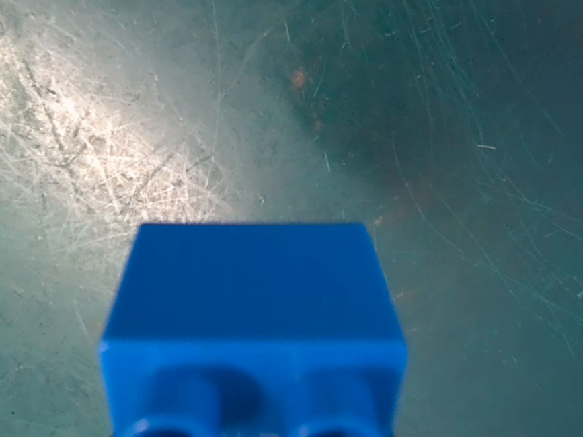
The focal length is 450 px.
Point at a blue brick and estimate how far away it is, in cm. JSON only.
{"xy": [251, 349], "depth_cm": 6.0}
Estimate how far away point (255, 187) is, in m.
0.19
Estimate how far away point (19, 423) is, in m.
0.23
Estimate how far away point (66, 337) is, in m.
0.22
